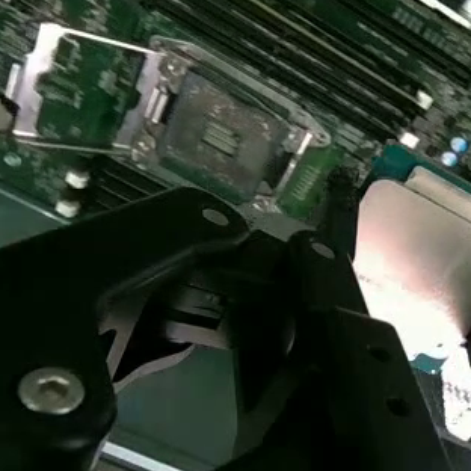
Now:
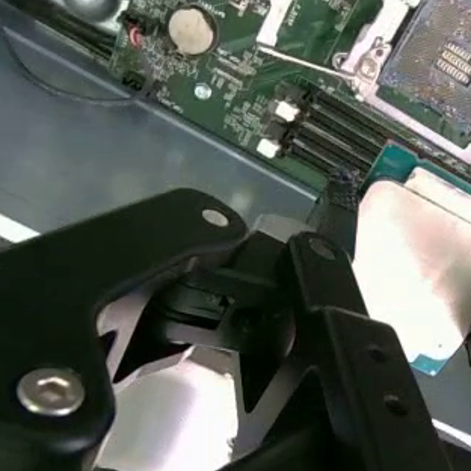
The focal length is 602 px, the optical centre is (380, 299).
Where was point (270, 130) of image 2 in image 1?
[66, 194]
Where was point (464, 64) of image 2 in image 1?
[227, 138]
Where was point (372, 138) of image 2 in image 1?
hidden
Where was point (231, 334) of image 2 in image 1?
on the gripper
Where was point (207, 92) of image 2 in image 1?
[17, 160]
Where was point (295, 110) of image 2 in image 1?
[84, 179]
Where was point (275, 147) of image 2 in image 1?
[72, 208]
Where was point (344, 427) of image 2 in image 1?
on the gripper
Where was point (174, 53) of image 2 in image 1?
out of view
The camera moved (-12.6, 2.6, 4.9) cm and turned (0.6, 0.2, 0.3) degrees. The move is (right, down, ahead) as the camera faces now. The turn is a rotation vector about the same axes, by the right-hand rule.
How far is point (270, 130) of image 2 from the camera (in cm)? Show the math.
Match in image 1: (66, 194)
Lens distortion: small
Corrected for the turn = (66, 194) rotated by (-0.6, -0.2, -0.3) degrees = (63, 202)
Shift in x = 63 − 270 = -207 px
Pixels from centre = 63 − 380 = -317 px
Depth = (focal length × move right − pixels from centre × move ahead) ÷ shift = (602 × (-12.6) − (-317) × 4.9) ÷ (-207) = (-7585.2 − (-1553.3)) ÷ (-207) = -6031.9 ÷ (-207) = 29.1 cm
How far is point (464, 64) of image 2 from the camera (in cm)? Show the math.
Match in image 1: (227, 138)
Lens distortion: small
Corrected for the turn = (227, 138) rotated by (-0.6, -0.2, -0.3) degrees = (224, 145)
Shift in x = 224 − 464 = -240 px
Pixels from centre = 224 − 380 = -156 px
Depth = (focal length × move right − pixels from centre × move ahead) ÷ shift = (602 × (-12.6) − (-156) × 4.9) ÷ (-240) = (-7585.2 − (-764.4)) ÷ (-240) = -6820.8 ÷ (-240) = 28.4 cm
